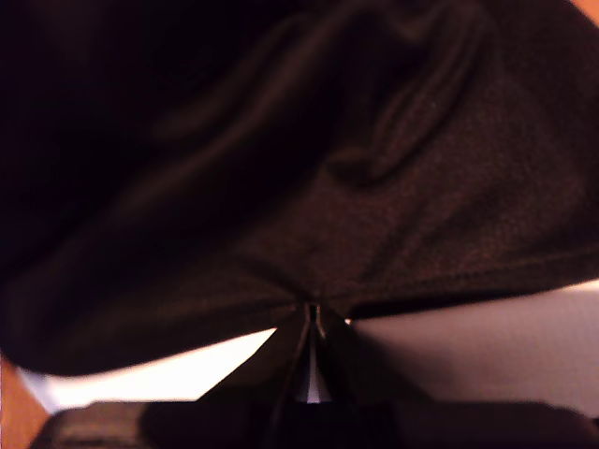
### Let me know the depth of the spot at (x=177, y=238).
15.8 centimetres from the camera.

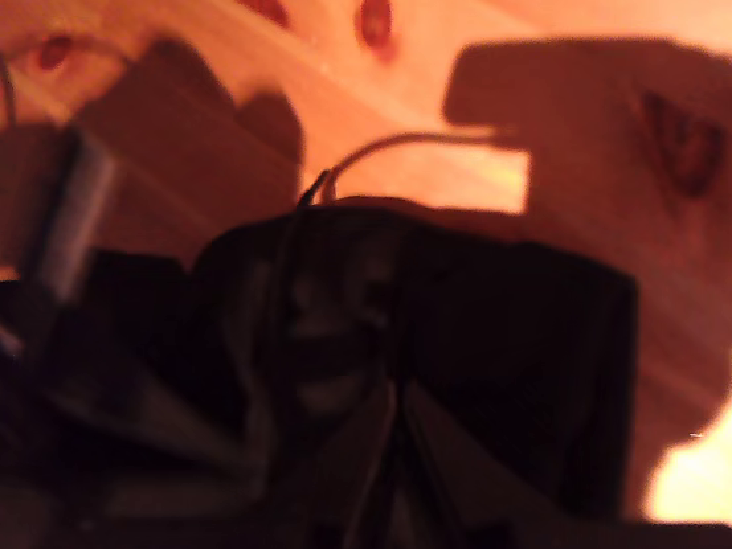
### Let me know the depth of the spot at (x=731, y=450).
20.3 centimetres from the camera.

